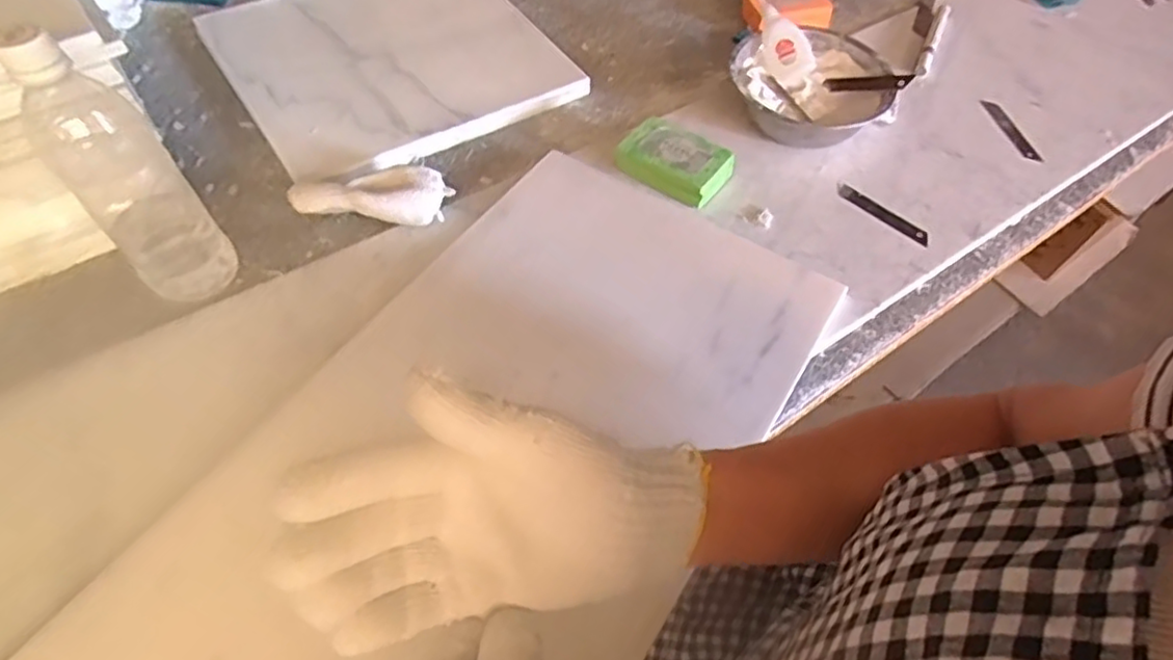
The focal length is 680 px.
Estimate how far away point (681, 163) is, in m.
0.62
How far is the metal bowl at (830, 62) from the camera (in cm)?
69.0
